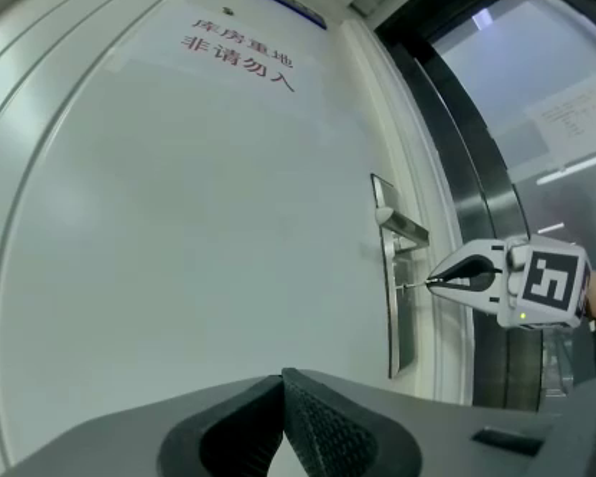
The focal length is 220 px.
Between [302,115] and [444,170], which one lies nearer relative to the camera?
[302,115]

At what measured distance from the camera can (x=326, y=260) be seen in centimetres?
25.6

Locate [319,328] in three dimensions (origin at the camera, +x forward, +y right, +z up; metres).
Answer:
(0.222, 0.025, -0.097)

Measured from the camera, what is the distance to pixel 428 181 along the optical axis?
0.433 meters

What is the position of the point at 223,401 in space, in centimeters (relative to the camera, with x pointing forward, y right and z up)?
(6.7, -2.9, -6.3)

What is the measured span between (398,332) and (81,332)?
1.211 ft

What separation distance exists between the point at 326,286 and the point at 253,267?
0.092 metres

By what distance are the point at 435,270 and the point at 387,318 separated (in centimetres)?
9.7

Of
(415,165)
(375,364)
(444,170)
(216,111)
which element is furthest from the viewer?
(444,170)

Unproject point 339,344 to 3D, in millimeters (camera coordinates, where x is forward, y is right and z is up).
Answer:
(231, 50, -121)

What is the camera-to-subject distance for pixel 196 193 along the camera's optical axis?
187mm

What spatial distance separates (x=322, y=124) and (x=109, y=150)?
0.985ft

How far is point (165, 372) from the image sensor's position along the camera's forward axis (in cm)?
12.8

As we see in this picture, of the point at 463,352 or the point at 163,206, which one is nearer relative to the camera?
the point at 163,206

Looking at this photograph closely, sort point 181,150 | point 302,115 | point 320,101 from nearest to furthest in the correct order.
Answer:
point 181,150 → point 302,115 → point 320,101

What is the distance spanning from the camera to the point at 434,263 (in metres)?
0.362

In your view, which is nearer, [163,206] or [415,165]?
[163,206]

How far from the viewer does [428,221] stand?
392 mm

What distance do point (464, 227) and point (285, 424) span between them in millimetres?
701

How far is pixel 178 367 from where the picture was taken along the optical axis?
0.134 m

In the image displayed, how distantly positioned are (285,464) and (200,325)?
17.2 cm

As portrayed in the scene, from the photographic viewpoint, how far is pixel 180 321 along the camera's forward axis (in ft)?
0.483

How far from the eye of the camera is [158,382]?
122 millimetres
